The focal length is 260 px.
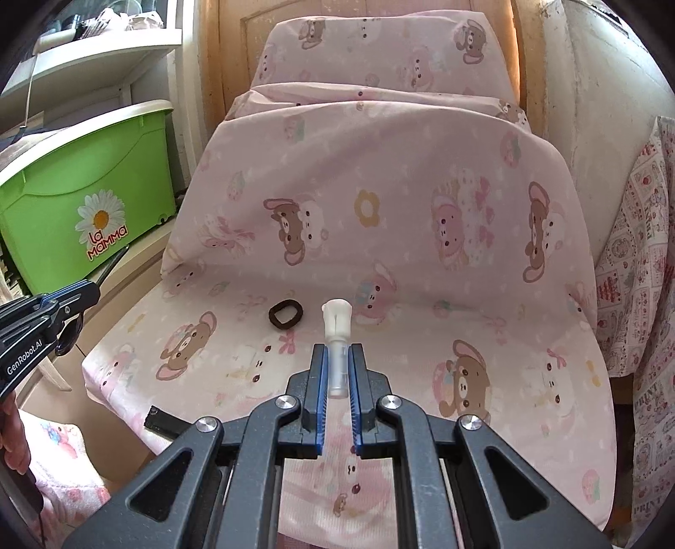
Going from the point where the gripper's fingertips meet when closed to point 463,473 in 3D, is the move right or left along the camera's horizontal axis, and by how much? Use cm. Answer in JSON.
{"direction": "right", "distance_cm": 3.2}

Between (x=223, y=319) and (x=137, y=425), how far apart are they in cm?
15.0

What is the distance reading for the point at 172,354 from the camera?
0.221 metres

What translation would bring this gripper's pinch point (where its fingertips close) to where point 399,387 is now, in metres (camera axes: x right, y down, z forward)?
(0.048, 0.044, 0.060)

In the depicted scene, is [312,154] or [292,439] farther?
[312,154]

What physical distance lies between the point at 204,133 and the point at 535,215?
2.111ft

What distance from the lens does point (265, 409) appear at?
0.232 feet

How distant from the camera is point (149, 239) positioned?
424 millimetres

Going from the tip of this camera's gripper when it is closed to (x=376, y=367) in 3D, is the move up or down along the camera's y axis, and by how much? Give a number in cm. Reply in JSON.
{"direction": "down", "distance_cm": 3.2}

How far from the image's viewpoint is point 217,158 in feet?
0.787

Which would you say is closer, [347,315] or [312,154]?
[347,315]

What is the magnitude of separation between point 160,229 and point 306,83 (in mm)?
420

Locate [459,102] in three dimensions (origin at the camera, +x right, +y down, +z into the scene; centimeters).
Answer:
(14.7, -22.0, 22.9)

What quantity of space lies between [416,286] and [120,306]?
49.3 centimetres

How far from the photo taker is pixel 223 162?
23.9 centimetres

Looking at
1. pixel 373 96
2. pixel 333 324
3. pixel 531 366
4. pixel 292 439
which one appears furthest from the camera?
pixel 373 96

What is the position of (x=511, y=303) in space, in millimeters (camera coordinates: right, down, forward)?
(187, 20, 234)

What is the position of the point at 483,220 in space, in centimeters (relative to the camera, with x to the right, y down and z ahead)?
(13.0, -5.8, 20.1)

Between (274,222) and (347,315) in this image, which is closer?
(347,315)

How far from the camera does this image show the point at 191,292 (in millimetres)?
306

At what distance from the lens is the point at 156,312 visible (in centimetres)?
27.5

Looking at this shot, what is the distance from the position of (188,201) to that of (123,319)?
7.34 inches

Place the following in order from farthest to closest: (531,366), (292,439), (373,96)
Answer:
(373,96), (531,366), (292,439)

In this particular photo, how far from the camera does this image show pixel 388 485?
4.99 inches

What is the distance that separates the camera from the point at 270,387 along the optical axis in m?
0.194

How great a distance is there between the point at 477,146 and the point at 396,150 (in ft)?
0.231

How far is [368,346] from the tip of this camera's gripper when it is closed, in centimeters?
10.1
